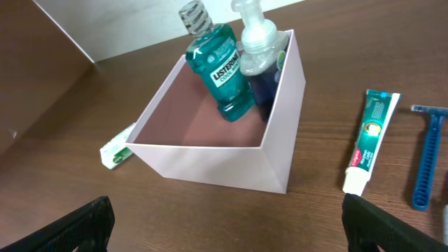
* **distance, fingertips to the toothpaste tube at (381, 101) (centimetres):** 26.4
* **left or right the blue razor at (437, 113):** right
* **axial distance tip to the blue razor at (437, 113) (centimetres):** 14.4
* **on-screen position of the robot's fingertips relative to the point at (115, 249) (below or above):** above
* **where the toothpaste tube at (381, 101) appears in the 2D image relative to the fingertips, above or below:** above
